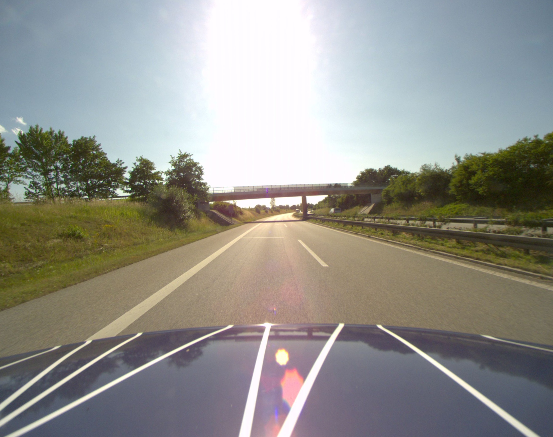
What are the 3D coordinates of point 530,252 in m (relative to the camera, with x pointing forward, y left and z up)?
(5.29, -5.96, -0.79)

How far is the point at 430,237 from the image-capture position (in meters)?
8.44

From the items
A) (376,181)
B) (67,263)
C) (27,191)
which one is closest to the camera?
(67,263)

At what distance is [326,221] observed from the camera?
27.6 m

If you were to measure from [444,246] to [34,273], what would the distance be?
48.1 feet

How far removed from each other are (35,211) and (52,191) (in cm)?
2597

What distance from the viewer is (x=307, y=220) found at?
3815 cm

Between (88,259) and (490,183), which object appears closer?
(88,259)

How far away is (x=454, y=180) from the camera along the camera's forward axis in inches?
1245

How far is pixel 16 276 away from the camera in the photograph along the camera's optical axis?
6772mm

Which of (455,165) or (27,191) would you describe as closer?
(27,191)

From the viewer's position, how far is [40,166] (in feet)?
92.3

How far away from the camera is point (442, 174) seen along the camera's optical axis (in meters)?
34.6

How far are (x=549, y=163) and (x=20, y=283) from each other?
120 ft

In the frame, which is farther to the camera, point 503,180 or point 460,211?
point 460,211

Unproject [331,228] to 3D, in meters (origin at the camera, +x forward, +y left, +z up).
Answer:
(20.62, -5.14, -0.94)

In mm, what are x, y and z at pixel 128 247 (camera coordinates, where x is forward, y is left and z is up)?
(12250, 8695, -1680)

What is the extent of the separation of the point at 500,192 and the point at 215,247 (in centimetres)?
2974

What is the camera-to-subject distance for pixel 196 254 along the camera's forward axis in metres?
9.08

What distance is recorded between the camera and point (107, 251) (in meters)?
10.8

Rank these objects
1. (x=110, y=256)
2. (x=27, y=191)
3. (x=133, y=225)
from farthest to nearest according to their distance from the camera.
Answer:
(x=27, y=191), (x=133, y=225), (x=110, y=256)

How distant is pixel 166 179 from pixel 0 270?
88.6 feet

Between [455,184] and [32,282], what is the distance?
38895 mm
